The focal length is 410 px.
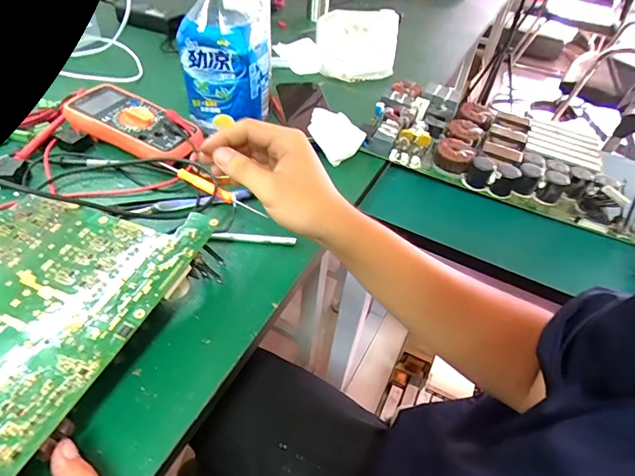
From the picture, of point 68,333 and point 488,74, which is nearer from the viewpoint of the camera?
point 68,333

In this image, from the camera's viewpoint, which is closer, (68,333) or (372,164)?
(68,333)

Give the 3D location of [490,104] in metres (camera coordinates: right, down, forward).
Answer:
(1.103, -0.852, 2.623)

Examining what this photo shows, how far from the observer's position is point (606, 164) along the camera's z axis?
2.045 ft

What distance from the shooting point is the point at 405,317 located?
37.0 centimetres

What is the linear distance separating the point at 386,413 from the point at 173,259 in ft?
2.313

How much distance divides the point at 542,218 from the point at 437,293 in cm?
25.8

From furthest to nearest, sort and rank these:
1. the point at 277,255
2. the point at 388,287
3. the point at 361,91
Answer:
the point at 361,91 → the point at 277,255 → the point at 388,287

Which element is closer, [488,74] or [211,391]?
[211,391]

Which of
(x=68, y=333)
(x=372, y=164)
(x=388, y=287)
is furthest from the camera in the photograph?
(x=372, y=164)

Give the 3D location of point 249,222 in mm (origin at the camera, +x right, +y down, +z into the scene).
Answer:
(-76, -18, 458)

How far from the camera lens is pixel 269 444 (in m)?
0.486

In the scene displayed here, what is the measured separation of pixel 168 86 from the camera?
68.5cm

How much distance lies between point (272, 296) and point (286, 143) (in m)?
0.144

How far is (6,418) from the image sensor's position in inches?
9.90

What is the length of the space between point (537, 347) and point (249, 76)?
42.6 centimetres

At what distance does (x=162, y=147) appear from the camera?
1.650 ft

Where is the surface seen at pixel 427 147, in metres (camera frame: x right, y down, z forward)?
(0.152, -0.125, 0.567)

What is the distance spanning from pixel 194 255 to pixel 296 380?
0.256 m

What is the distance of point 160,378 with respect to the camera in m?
0.326

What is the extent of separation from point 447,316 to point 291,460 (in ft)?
0.861

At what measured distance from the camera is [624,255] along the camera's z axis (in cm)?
50.8

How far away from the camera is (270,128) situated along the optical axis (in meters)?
0.334
